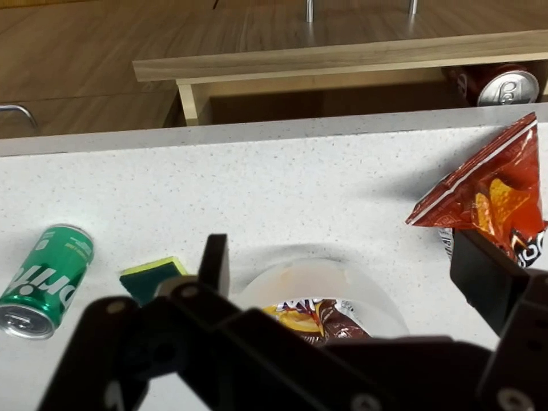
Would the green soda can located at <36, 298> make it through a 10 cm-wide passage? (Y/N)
Y
